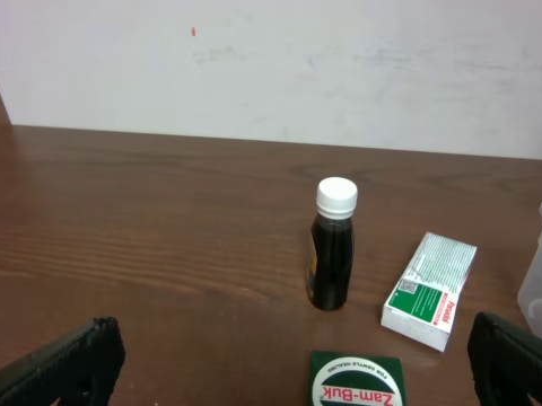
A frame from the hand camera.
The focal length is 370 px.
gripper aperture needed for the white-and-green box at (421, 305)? 46 mm.
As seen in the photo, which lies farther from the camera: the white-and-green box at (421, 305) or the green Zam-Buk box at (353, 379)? The white-and-green box.
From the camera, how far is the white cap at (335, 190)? 266 mm.
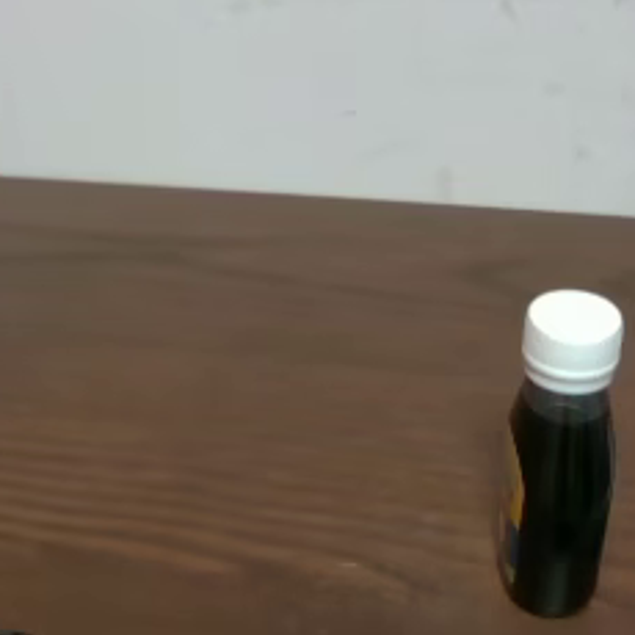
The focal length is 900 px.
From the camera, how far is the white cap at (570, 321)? 267 mm.
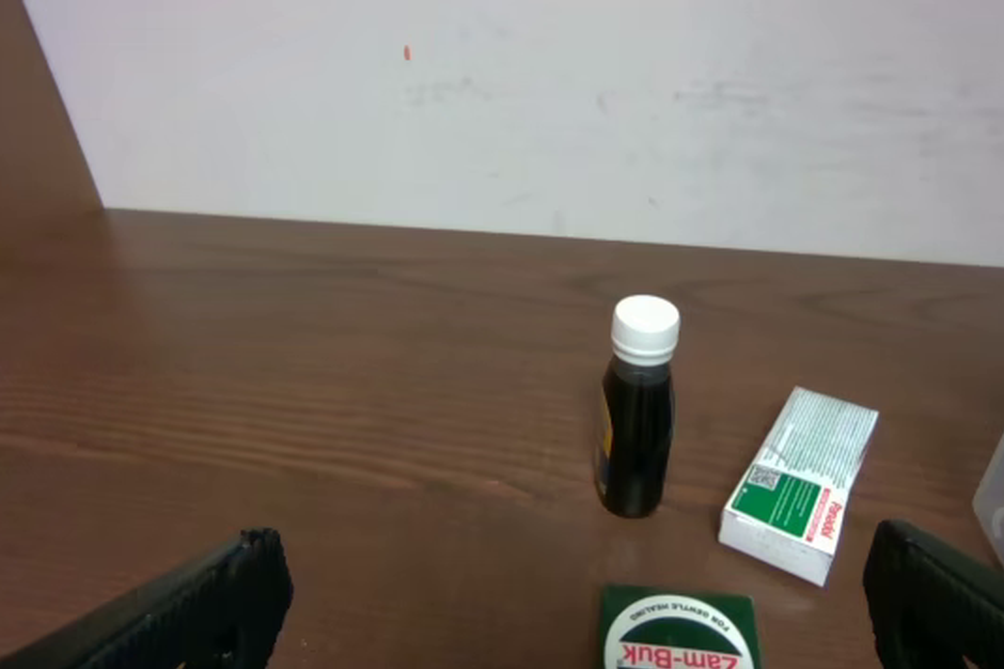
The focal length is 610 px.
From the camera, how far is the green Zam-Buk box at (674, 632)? 236 mm.
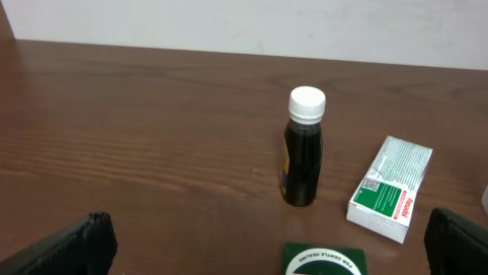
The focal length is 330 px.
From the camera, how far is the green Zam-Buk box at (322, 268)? 236 mm.
